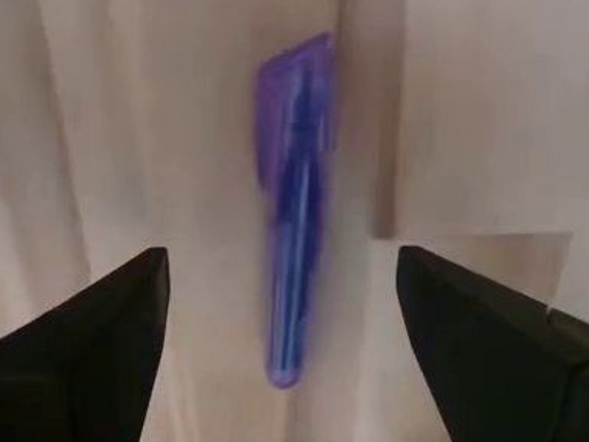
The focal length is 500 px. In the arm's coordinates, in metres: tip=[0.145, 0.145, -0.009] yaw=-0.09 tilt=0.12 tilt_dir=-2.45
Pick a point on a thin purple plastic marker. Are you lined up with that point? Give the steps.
Thin purple plastic marker: at (294, 88)
Going straight down, the gripper lands at: (288, 256)
Error right in the picture: about -0.001 m
Error up in the picture: about 0.039 m
Picture right, in the arm's axes = (cos(yaw), sin(yaw)) = (cos(-0.09), sin(-0.09)) = (0.996, -0.090)
Picture up, in the arm's axes = (-sin(yaw), cos(yaw)) = (0.090, 0.996)
Move = error right * picture right + error up * picture up = -0.001 * (0.996, -0.090) + 0.039 * (0.090, 0.996) = (0.003, 0.039) m
New position = tip + move = (0.145, 0.145) + (0.003, 0.039) = (0.148, 0.184) m
Distance to move = sqrt(0.003^2 + 0.039^2) = 0.039 m
Lined up (within 0.02 m)? 0.039 >= 0.02, so no
